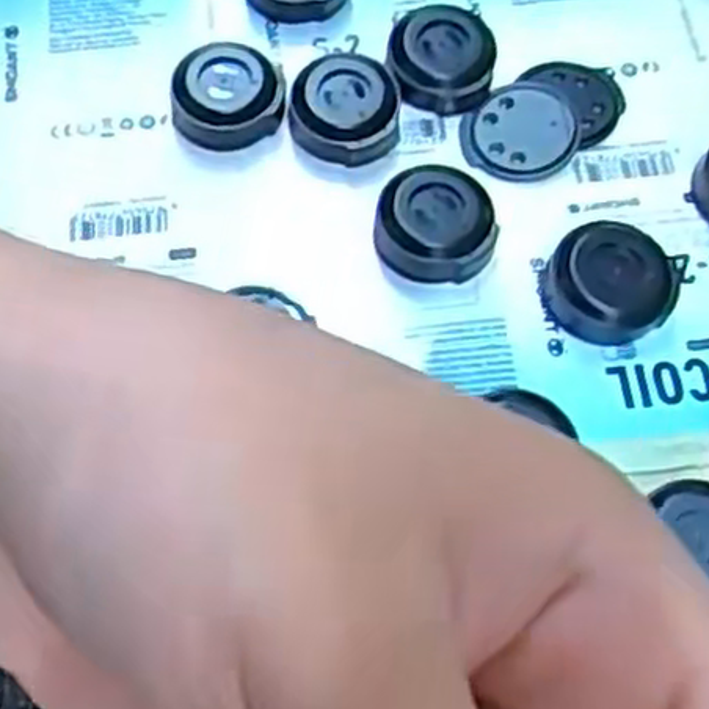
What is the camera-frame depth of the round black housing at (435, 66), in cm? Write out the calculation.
Edges: (441, 4), (441, 115)
Actual size across the view ≈ 3.1 cm
Size in pixels = 115 - 4 = 111 px
Focal length ≈ 1110 px
Distance = focal length × actual size / size in pixels = 1110 × 3.1 / 111 = 31.0 cm
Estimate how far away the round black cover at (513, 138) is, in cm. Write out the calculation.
Edges: (460, 132), (579, 132)
Actual size across the view ≈ 3.2 cm
Size in pixels = 579 - 460 = 119 px
Distance = focal length × actual size / size in pixels = 1110 × 3.2 / 119 = 29.8 cm
